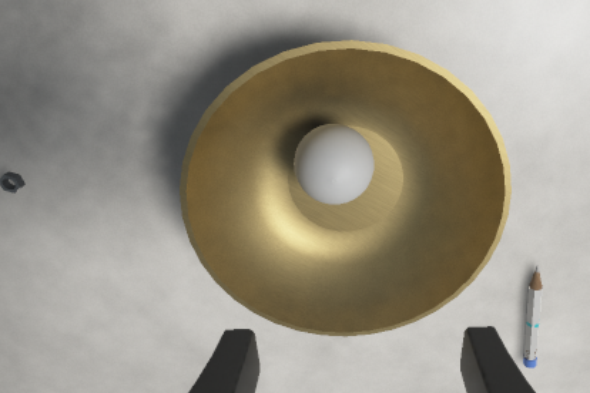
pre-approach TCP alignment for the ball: left 11 mm; up 4 mm
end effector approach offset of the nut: 143 mm
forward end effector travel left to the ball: 113 mm
